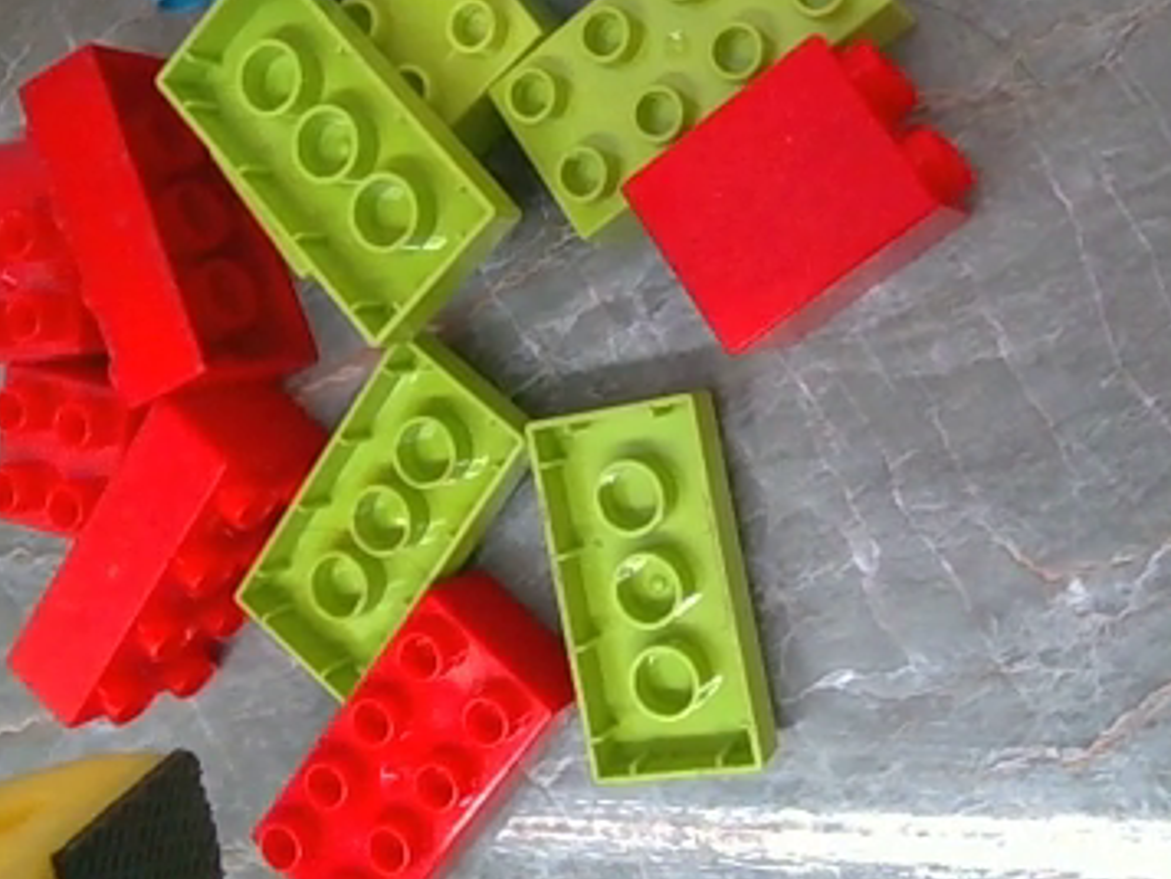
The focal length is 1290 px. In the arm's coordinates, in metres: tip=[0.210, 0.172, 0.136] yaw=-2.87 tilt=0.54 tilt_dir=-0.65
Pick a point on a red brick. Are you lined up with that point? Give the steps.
Red brick: at (411, 759)
Spot straight below the gripper: (1022, 526)
Error right in the image ≈ -0.104 m
Error up in the image ≈ -0.044 m
Image right, in the arm's axes = (cos(yaw), sin(yaw)) = (cos(-2.87), sin(-2.87)) = (-0.963, -0.268)
Image up, in the arm's axes = (-sin(yaw), cos(yaw)) = (0.268, -0.963)
Move = error right × image right + error up × image up = -0.104 × (-0.963, -0.268) + (-0.044) × (0.268, -0.963) = (0.088, 0.070) m
Goal = tip + move = (0.210, 0.172) + (0.088, 0.070) = (0.298, 0.242) m
Length of the move = √(0.088² + 0.070²) = 0.112 m
Lined up (within 0.02 m)? 0.112 ≥ 0.02, so no
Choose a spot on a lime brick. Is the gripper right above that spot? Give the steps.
Lime brick: at (651, 575)
Spot straight below the gripper: (1022, 526)
Error right in the image ≈ -0.062 m
Error up in the image ≈ -0.011 m
Image right, in the arm's axes = (cos(yaw), sin(yaw)) = (cos(-2.87), sin(-2.87)) = (-0.963, -0.268)
Image up, in the arm's axes = (-sin(yaw), cos(yaw)) = (0.268, -0.963)
Move = error right × image right + error up × image up = -0.062 × (-0.963, -0.268) + (-0.011) × (0.268, -0.963) = (0.057, 0.027) m
Goal = tip + move = (0.210, 0.172) + (0.057, 0.027) = (0.267, 0.199) m
Length of the move = √(0.057² + 0.027²) = 0.063 m
Lined up (within 0.02 m)? 0.063 ≥ 0.02, so no
